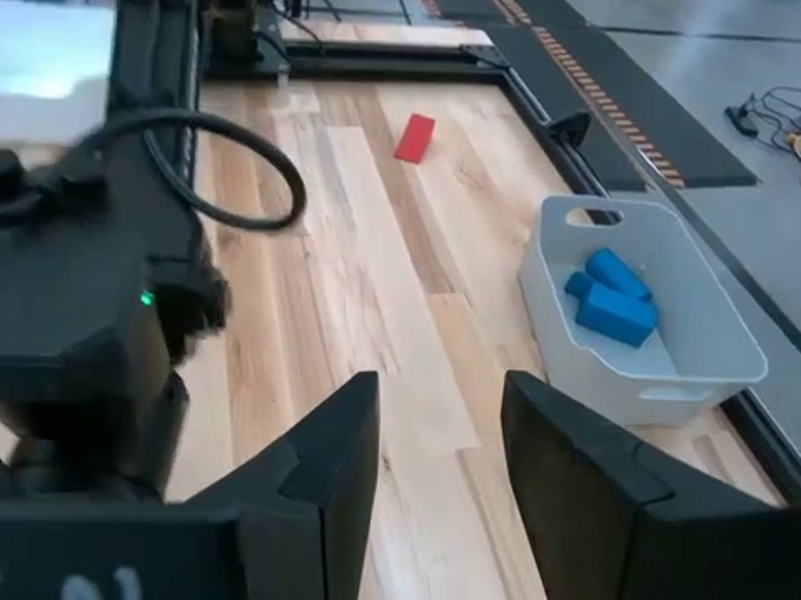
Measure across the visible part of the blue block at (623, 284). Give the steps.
Actual size ≈ 6.1 cm
Edges: (593, 256), (642, 301)
Size in pixels = sqrt((642 - 593)^2 + (301 - 256)^2) = 67 px
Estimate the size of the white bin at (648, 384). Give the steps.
Actual size ≈ 21.7 cm
Edges: (554, 197), (688, 421)
Size in pixels = sqrt((688 - 554)^2 + (421 - 197)^2) = 261 px
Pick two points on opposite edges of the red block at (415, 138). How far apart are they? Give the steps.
Actual size ≈ 5.7 cm
Edges: (406, 160), (425, 117)
Size in pixels = sqrt((425 - 406)^2 + (160 - 117)^2) = 47 px
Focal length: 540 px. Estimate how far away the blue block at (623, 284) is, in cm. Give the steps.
Distance from the camera = focal length * actual size / size in pixels = 540 * 6.1 / 67 = 49.2 cm
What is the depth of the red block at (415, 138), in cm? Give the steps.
Distance from the camera = focal length * actual size / size in pixels = 540 * 5.7 / 47 = 65.5 cm
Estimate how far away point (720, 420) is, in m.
0.453
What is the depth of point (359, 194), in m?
0.569
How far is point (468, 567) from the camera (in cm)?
34.4
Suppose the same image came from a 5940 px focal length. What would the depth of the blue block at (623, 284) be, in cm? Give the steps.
Distance from the camera = focal length * actual size / size in pixels = 5940 * 6.1 / 67 = 540.8 cm
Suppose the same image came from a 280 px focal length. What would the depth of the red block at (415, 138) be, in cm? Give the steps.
Distance from the camera = focal length * actual size / size in pixels = 280 * 5.7 / 47 = 34.0 cm
